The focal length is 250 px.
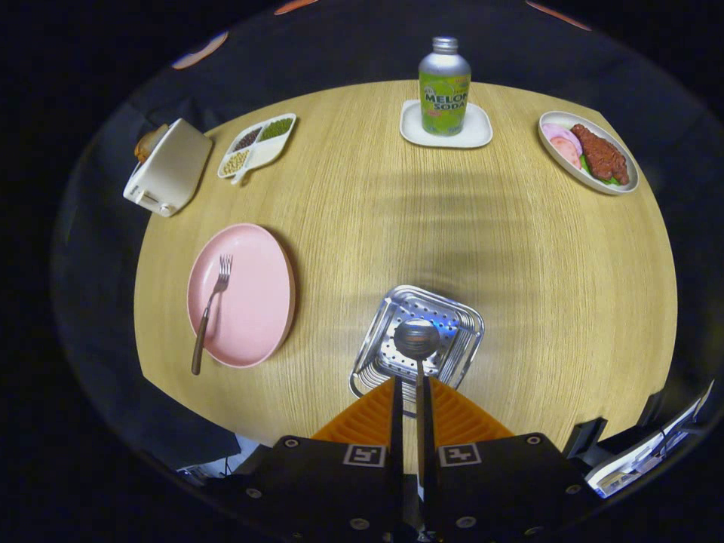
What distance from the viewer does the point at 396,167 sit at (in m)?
0.30

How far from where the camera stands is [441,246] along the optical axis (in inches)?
10.43

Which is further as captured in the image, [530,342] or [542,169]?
[542,169]

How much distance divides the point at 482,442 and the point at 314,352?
248 millimetres

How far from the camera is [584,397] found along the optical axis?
0.17 metres

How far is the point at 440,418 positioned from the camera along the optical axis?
87 mm

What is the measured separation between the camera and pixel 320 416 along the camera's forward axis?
265 millimetres

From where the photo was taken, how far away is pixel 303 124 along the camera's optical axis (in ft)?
1.27

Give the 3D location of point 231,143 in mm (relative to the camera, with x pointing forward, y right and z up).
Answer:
(440, -323, 336)

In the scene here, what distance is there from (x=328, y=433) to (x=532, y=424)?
0.906 ft

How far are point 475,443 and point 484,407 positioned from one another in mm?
213

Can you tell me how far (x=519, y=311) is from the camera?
0.23 meters

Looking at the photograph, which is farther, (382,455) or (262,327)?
(262,327)

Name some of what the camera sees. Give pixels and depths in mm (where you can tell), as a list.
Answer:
- wooden-handled fork [200, 337]
- sectioned tray [258, 145]: 379 mm
- wire cutlery holder [394, 358]
- white square coaster [477, 132]: 283 mm
- toaster [168, 167]
- meat dish [588, 152]: 206 mm

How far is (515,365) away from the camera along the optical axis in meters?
0.21

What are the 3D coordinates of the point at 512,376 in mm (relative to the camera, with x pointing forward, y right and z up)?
(212, 161, -135)

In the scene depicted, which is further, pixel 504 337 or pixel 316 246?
pixel 316 246

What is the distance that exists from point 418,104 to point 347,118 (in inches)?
4.99
